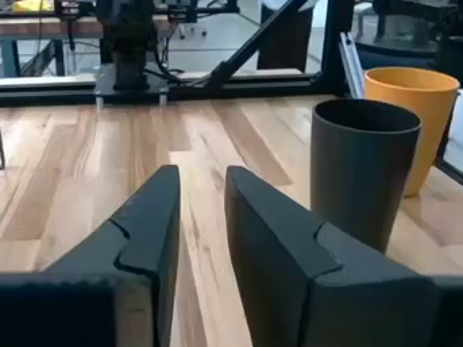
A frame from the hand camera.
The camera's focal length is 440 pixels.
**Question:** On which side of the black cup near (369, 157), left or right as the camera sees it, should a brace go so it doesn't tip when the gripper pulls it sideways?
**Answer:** left

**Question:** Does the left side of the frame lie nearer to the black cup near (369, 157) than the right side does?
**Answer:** no

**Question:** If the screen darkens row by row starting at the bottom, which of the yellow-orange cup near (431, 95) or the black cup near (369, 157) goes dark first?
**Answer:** the black cup

